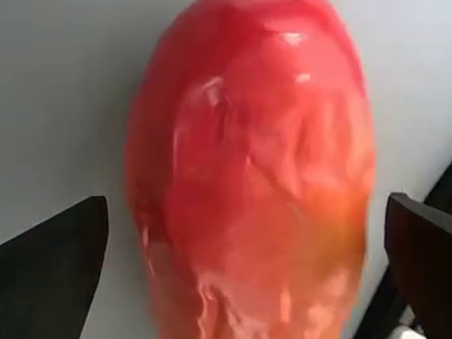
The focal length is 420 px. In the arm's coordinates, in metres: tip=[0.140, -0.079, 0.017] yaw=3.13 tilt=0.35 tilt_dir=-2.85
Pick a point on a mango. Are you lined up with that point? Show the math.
Mango: at (249, 163)
Where the gripper would land: (253, 219)
Error right in the picture ≈ -0.010 m
Error up in the picture ≈ 0.022 m
Picture right, in the arm's axes = (cos(yaw), sin(yaw)) = (cos(3.13), sin(3.13)) = (-1.000, 0.012)
Picture up, in the arm's axes = (-sin(yaw), cos(yaw)) = (-0.012, -1.000)
Move = error right * picture right + error up * picture up = -0.010 * (-1.000, 0.012) + 0.022 * (-0.012, -1.000) = (0.010, -0.022) m
Target = tip + move = (0.140, -0.079) + (0.010, -0.022) = (0.150, -0.101) m
Distance to move = sqrt(0.010^2 + (-0.022)^2) = 0.024 m
Lined up (within 0.02 m)? 0.024 >= 0.02, so no
